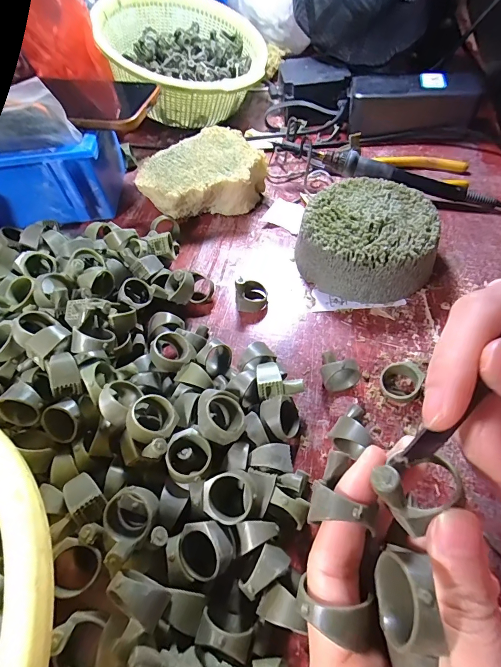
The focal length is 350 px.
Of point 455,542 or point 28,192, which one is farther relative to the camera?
point 28,192

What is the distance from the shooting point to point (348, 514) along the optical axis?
0.387ft

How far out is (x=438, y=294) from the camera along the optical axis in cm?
27.6

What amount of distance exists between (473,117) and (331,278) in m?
0.273

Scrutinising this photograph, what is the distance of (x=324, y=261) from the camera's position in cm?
26.5

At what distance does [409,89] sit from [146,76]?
0.900ft

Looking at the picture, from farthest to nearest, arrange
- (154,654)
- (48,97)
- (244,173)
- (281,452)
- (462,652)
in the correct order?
1. (244,173)
2. (48,97)
3. (281,452)
4. (154,654)
5. (462,652)

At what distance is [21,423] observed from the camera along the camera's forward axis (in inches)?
8.30

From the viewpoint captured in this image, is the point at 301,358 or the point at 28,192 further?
the point at 28,192

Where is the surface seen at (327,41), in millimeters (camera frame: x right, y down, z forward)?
(89, -340, 401)

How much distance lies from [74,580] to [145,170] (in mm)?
318

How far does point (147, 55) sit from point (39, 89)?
25.3cm

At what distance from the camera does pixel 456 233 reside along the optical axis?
0.313 m

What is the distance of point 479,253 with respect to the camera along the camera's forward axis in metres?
0.297

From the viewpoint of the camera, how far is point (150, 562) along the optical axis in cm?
17.3

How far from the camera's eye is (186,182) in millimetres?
314

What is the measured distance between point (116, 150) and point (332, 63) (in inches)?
10.99

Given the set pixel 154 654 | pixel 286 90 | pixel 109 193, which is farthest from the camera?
pixel 286 90

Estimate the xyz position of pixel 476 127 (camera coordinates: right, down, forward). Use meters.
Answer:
(0.243, -0.222, 0.373)

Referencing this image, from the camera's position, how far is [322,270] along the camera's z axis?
27.1 cm

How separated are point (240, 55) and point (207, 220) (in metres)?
0.277

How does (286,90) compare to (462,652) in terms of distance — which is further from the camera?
(286,90)

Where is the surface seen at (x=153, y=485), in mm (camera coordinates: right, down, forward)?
(-52, 81, 191)
